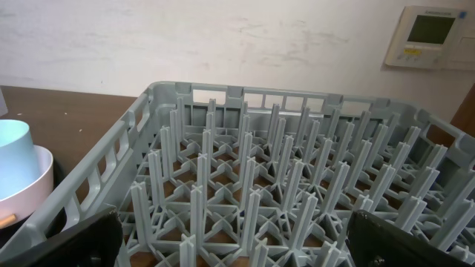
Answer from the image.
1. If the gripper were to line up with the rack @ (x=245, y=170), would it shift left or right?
right
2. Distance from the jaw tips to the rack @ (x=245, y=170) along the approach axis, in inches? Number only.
6.2
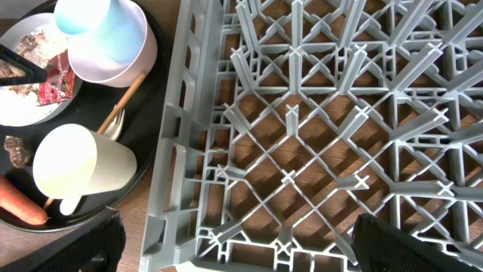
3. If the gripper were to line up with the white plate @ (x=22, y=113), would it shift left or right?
left
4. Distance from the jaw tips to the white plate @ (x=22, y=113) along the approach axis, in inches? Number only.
11.2
